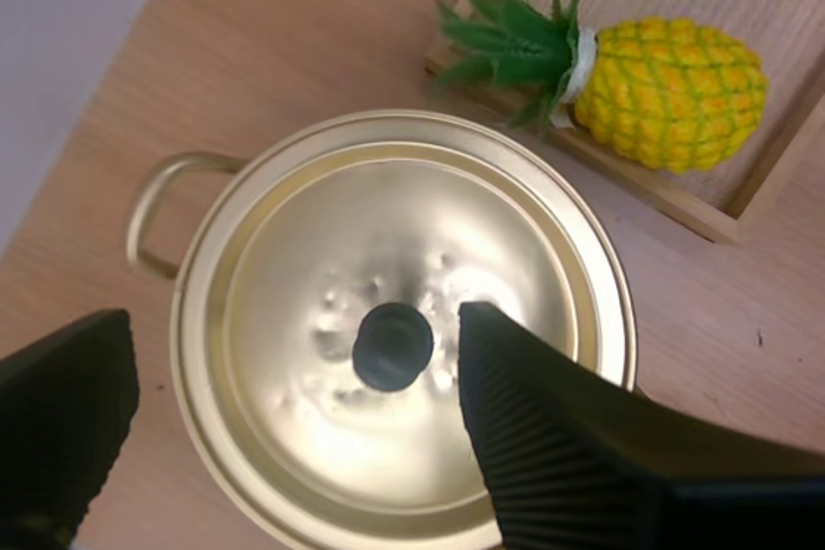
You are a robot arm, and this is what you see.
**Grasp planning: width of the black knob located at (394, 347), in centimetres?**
approx. 2.5 centimetres

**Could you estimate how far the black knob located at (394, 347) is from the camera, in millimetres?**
approx. 183 millimetres

